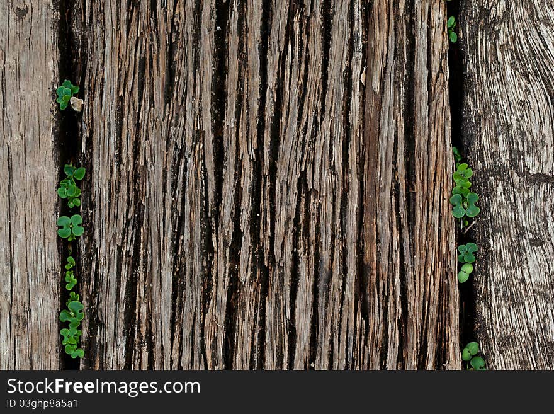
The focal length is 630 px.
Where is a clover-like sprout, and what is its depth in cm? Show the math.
Location: (71, 185)
Edge pixels: (69, 207), (72, 166)
Size in the image = sqrt((72 - 69)**2 + (207 - 166)**2) = 41 px
Actual size ~ 2.4 cm
Depth = focal length * actual size / size in the image = 630 * 2.4 / 41 = 36.9 cm
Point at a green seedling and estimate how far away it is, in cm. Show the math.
Location: (463, 191)
Edge pixels: (455, 147), (466, 225)
Size in the image = sqrt((466 - 455)**2 + (225 - 147)**2) = 79 px
Actual size ~ 4.6 cm
Depth = focal length * actual size / size in the image = 630 * 4.6 / 79 = 36.7 cm
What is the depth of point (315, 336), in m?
0.366
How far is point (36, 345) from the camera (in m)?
0.365
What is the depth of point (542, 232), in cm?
35.7
